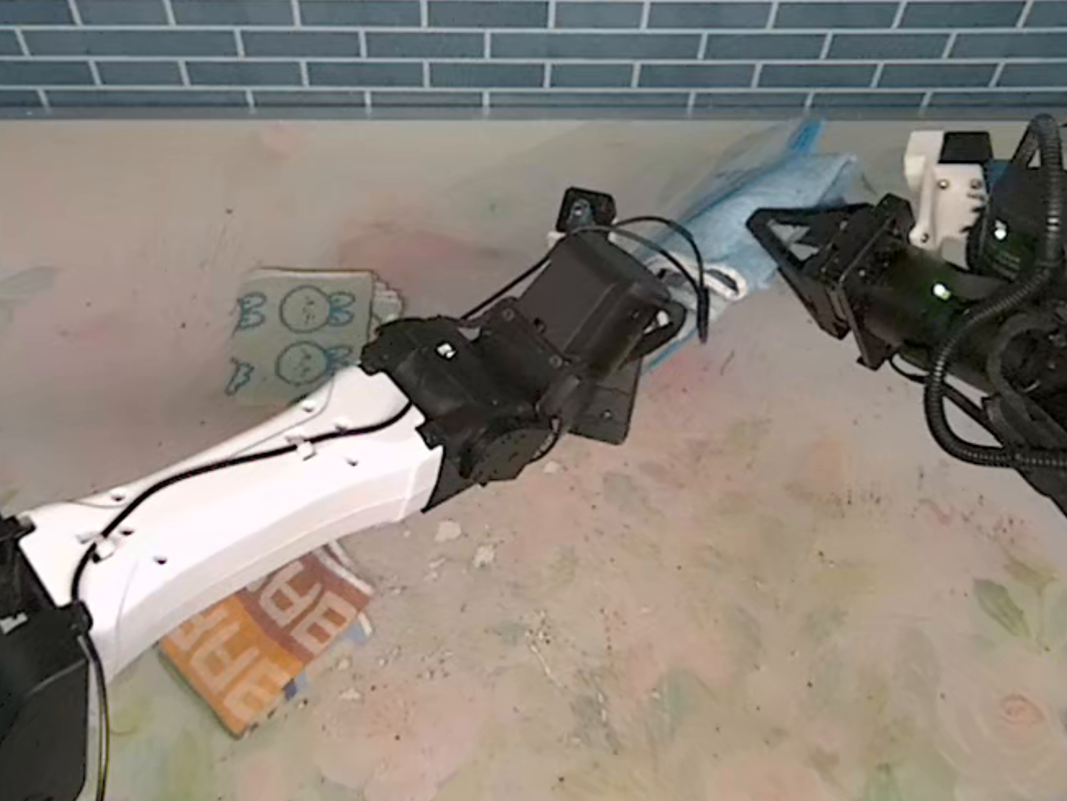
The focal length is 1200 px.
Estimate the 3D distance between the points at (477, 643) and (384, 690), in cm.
7.6
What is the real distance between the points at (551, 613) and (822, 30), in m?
0.635
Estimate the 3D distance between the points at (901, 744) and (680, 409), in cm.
29.9
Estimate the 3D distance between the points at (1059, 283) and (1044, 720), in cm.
45.9
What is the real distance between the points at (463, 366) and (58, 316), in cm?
62.6
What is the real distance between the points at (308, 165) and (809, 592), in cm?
61.8
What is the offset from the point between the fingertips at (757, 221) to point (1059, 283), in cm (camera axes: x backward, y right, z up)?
19.9, 9.7, -2.9
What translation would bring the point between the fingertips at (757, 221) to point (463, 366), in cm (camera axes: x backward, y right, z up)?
18.4, -18.4, -7.0
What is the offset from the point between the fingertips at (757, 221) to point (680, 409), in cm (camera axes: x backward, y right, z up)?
-25.3, -0.7, -15.9
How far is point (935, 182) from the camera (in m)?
0.715
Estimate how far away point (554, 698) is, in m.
0.862
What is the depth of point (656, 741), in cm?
84.8
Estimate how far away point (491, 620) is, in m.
0.904
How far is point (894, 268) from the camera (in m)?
0.671
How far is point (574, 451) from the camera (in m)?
0.983
